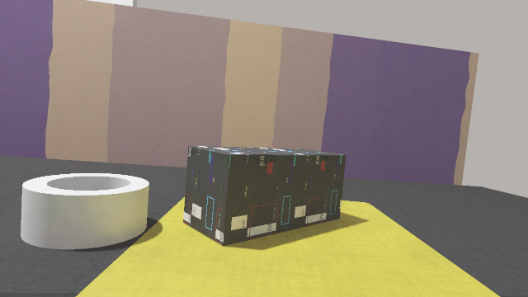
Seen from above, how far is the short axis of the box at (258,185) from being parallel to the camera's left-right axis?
48°
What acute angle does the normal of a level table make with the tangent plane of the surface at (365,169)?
0°
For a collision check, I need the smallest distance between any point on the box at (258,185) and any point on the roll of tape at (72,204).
0.040 m
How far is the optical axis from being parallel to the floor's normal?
86°
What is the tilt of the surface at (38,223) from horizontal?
90°
